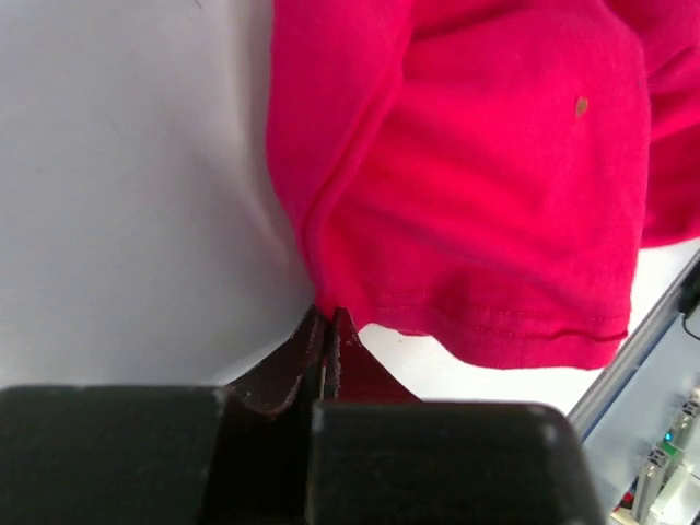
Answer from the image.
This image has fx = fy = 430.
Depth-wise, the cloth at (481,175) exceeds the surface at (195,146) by 2.8 centimeters.
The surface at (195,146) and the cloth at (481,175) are 8.5 centimeters apart.
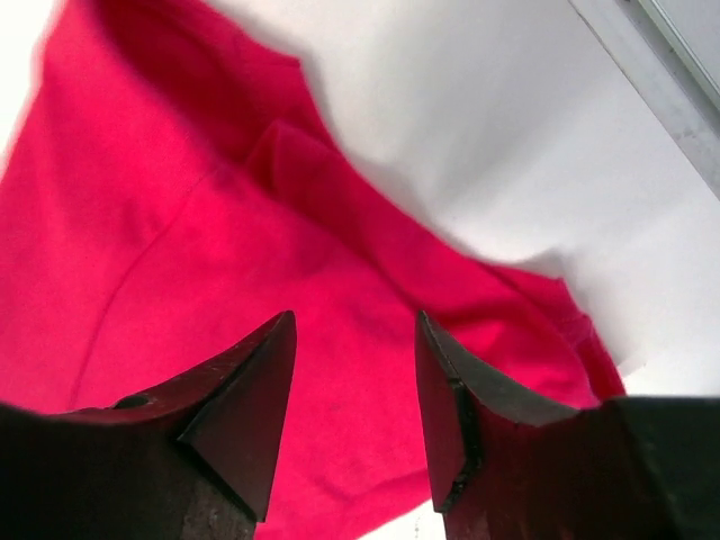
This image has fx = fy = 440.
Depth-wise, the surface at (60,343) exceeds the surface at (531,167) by 3.2 centimeters.
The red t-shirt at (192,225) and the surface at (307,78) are 7.2 centimeters apart.
